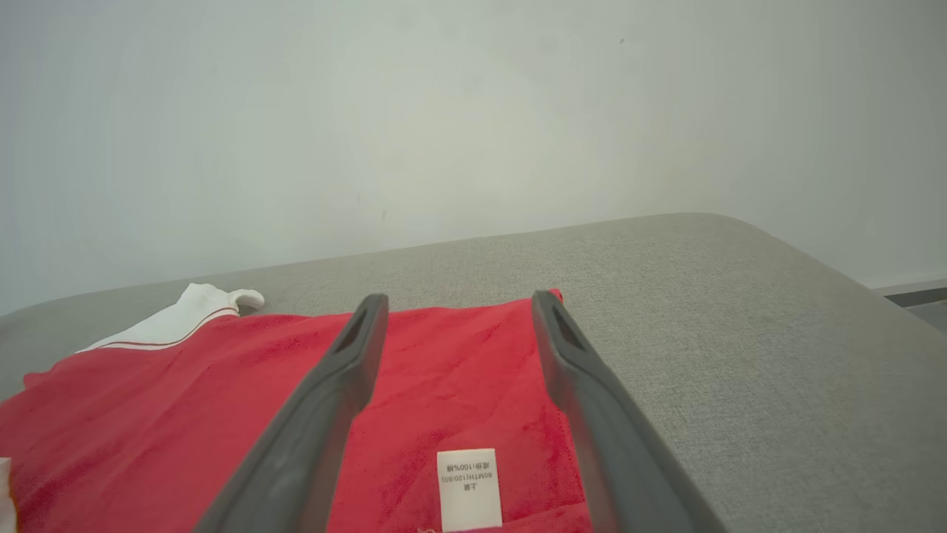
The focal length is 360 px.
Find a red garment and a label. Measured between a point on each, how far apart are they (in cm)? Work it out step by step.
Red garment: at (223, 414), depth ≈ 23.2 cm
Label: at (467, 488), depth ≈ 15.5 cm
Offset across the image ≈ 16.2 cm
Depth offset = 23.2 - 15.5 = 7.7 cm
Straight-line distance = √(offset across the image² + depth offset²) = √(16.2² + 7.7²) = 17.9 cm
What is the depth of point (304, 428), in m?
0.066
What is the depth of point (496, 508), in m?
0.154
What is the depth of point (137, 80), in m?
0.504
